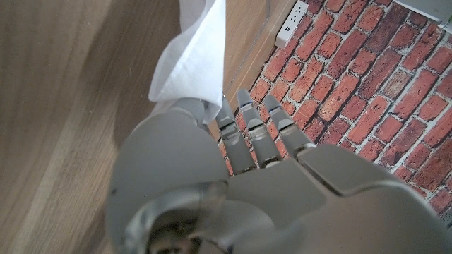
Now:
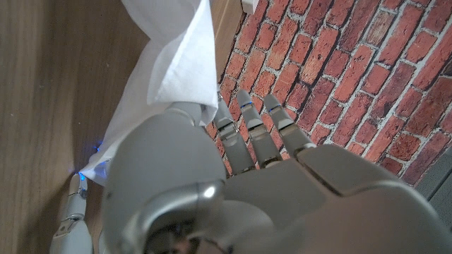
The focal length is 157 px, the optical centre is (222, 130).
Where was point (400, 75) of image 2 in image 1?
[411, 129]
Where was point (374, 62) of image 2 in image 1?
[389, 113]
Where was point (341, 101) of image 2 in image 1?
[354, 143]
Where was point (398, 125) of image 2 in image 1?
[406, 175]
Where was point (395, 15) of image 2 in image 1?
[411, 75]
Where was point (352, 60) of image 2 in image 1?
[368, 107]
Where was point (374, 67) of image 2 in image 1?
[388, 117]
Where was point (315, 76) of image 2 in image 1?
[332, 115]
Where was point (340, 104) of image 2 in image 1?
[353, 145]
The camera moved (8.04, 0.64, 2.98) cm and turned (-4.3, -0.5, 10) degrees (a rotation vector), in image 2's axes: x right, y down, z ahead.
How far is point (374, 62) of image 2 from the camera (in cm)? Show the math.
In image 1: (389, 113)
Lens distortion: small, but non-square pixels can throw off triangulation
Depth by eye ≈ 55.0 cm
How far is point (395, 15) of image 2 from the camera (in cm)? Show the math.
In image 1: (411, 75)
Lens distortion: small, but non-square pixels can throw off triangulation
Depth by eye ≈ 52.0 cm
